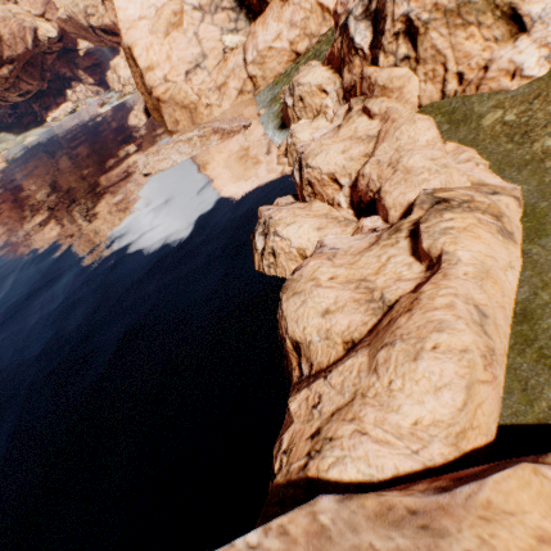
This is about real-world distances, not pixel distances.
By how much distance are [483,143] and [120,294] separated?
2280 cm

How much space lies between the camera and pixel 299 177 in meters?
25.0

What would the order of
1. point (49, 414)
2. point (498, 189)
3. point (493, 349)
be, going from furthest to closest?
1. point (49, 414)
2. point (498, 189)
3. point (493, 349)

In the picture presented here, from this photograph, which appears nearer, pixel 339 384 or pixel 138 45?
pixel 339 384

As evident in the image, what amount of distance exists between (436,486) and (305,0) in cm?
5395

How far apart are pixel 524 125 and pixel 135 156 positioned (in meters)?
47.3

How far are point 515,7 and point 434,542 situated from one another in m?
24.0

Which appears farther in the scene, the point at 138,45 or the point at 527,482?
the point at 138,45

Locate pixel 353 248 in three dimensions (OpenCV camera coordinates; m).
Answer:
(3.01, -1.12, 15.94)

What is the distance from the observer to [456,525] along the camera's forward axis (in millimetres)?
6261

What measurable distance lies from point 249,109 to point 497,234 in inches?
1591

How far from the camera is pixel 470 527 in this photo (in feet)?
20.5

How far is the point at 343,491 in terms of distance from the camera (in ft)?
25.8

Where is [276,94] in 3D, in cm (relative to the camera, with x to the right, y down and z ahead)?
(11, -2046, 4423)

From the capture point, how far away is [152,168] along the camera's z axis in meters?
43.5

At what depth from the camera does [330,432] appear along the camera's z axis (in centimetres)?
888

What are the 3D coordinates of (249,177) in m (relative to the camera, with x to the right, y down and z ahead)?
(-2.11, -8.01, 32.51)

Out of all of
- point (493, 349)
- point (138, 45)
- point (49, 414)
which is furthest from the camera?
point (138, 45)

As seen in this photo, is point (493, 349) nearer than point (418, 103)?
Yes

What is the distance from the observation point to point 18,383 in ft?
79.4

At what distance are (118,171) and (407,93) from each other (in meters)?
39.0

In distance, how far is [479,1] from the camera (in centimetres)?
2005

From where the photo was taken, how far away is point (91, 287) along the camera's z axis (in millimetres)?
29593
